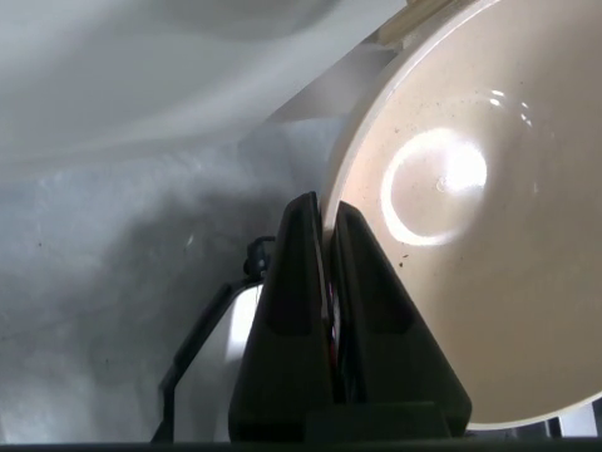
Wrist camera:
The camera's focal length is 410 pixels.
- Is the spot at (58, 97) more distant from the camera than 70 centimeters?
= No
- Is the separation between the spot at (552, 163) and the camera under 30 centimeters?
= Yes
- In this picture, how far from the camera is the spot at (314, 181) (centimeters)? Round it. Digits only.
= 73
